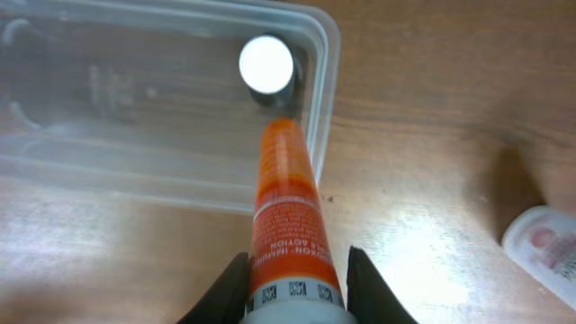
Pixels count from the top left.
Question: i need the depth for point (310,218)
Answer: 99 mm

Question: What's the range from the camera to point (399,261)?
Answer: 318 mm

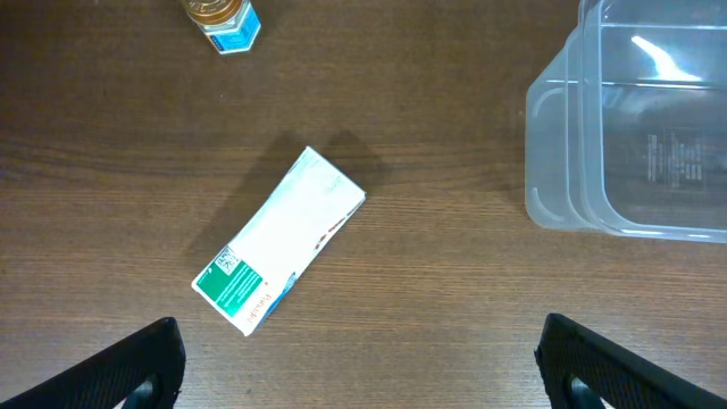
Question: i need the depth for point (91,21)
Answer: 295 mm

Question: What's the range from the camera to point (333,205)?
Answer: 239 mm

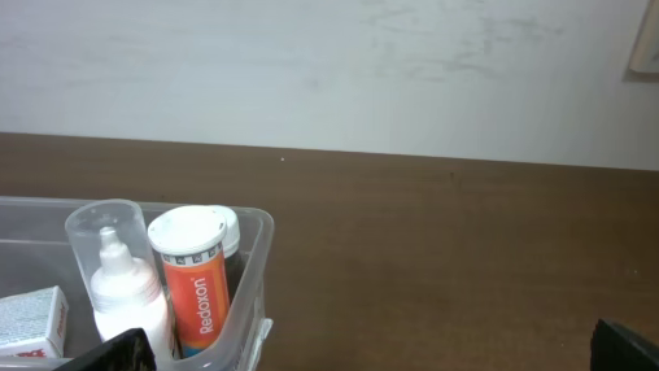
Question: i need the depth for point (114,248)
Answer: 185 mm

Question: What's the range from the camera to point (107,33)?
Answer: 598 mm

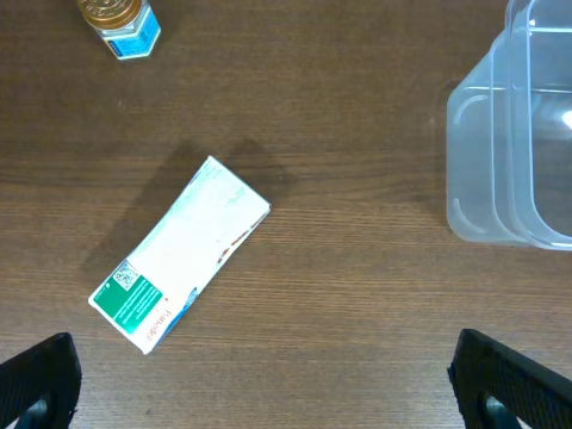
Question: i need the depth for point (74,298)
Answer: 260 mm

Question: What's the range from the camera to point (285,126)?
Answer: 281 mm

